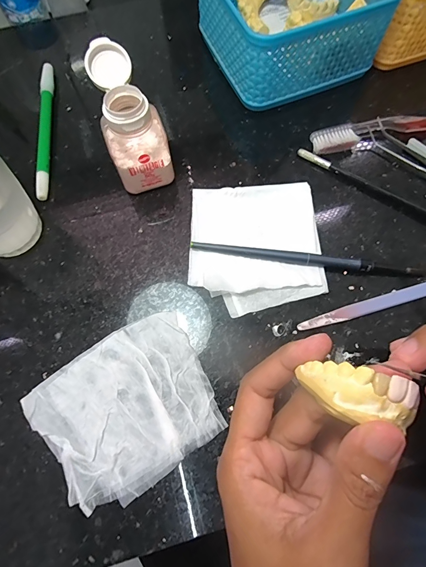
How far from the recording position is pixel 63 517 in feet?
0.60

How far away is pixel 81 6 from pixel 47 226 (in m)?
0.27

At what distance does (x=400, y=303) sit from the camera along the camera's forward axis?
0.728 ft

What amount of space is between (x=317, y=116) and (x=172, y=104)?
0.426ft

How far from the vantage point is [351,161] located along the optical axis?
265mm

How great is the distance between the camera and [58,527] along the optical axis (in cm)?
18.3

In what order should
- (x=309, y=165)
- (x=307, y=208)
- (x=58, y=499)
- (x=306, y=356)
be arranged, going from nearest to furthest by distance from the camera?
(x=306, y=356)
(x=58, y=499)
(x=307, y=208)
(x=309, y=165)

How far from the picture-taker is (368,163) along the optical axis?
0.26 m

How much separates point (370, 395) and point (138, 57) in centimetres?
34.9

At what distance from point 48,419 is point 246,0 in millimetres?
384

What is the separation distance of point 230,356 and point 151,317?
61 millimetres

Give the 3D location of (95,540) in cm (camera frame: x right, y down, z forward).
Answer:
(-6.6, 14.5, 18.0)

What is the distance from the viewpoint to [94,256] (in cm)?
24.1

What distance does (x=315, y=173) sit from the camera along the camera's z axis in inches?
10.33

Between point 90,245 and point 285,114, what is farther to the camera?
point 285,114

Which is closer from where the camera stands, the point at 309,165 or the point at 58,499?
the point at 58,499

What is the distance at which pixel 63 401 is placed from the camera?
0.20m

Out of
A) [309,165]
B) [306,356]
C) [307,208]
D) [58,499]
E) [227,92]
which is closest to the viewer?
[306,356]

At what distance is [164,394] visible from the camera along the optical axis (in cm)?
20.6

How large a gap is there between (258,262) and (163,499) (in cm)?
16.1

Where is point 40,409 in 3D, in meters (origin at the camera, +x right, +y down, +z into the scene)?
(-0.110, 0.080, 0.203)

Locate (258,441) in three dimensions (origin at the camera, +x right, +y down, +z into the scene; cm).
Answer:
(2.2, 7.7, 15.5)

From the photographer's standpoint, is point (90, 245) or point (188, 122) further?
point (188, 122)
